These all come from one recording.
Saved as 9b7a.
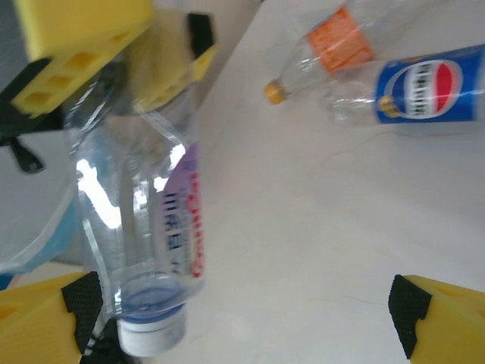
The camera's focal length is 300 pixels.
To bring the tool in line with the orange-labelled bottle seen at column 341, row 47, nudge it right.
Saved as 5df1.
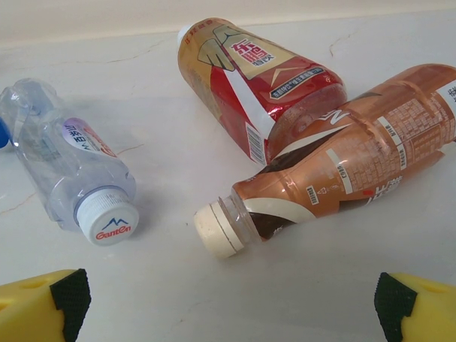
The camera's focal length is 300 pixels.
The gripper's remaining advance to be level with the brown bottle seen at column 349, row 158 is 0.07 meters.
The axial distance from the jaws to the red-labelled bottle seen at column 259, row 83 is 0.12 meters.
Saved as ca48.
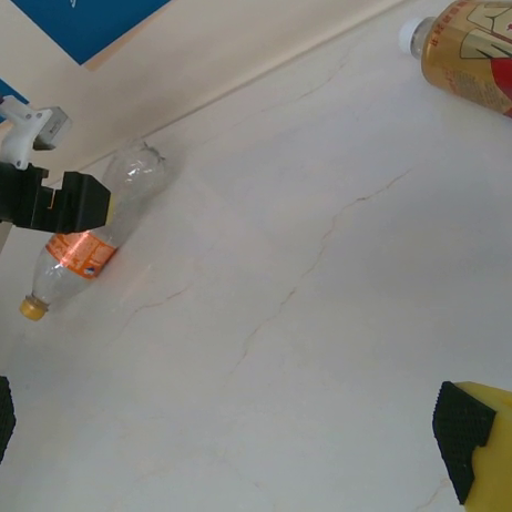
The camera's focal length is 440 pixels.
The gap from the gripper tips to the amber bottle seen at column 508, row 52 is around 0.30 meters.
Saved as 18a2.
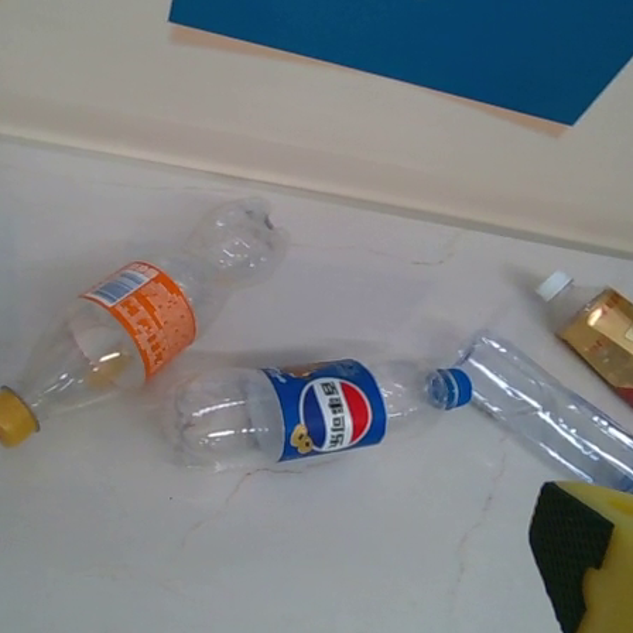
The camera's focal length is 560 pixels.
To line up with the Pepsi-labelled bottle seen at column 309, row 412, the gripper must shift right.
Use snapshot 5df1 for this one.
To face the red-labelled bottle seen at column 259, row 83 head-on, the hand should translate 0.02 meters to the right and 0.04 meters up.
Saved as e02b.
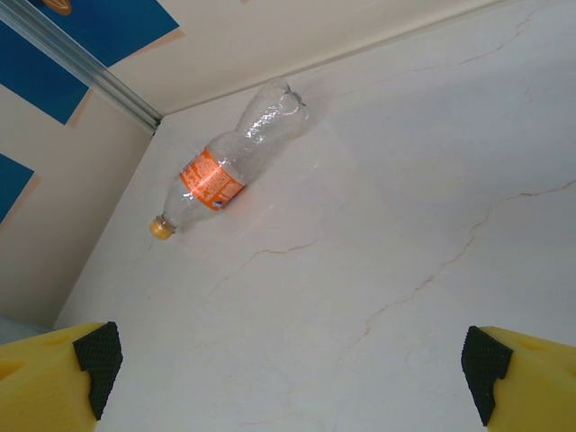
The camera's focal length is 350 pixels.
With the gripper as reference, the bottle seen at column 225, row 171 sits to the left.
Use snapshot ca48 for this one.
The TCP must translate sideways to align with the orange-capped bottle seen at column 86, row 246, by 0.16 meters to the left.
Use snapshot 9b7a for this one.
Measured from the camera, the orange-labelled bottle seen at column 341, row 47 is 0.32 meters away.
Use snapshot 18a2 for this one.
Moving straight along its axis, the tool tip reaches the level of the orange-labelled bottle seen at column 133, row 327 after 0.22 meters.
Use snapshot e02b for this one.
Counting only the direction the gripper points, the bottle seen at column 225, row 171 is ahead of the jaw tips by 0.33 meters.
